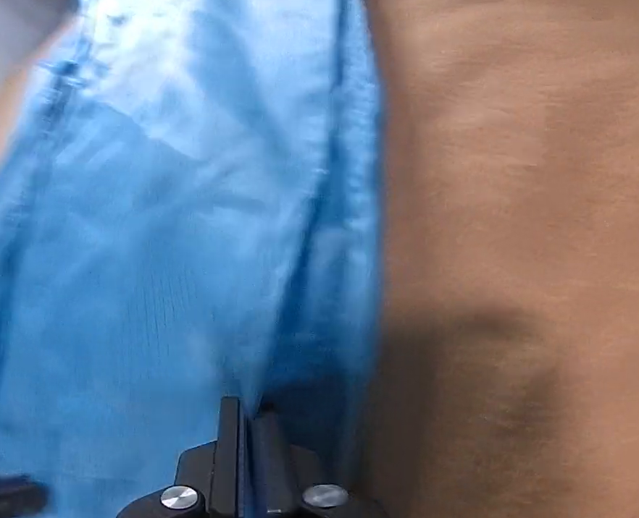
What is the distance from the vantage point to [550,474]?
0.395 ft

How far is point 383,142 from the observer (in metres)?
0.21

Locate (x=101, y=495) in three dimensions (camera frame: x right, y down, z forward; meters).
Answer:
(-0.108, 0.123, 0.189)

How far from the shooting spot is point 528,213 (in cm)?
16.1

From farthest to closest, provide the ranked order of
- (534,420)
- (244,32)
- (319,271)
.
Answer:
(244,32)
(319,271)
(534,420)

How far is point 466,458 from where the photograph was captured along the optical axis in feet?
0.45

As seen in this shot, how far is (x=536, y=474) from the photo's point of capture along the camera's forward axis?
123mm

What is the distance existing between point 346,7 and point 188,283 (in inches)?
7.49

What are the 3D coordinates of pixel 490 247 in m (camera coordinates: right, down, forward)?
(0.066, -0.005, 0.164)

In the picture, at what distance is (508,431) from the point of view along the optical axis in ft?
0.44

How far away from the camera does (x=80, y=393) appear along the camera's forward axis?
0.729 ft

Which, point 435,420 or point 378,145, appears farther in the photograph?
point 378,145

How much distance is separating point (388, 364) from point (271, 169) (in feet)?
0.36

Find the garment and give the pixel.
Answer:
(174, 193)

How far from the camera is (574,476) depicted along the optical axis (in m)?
0.12

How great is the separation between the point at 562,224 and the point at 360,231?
82mm

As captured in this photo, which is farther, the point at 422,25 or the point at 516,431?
the point at 422,25

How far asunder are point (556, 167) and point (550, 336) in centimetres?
6.8
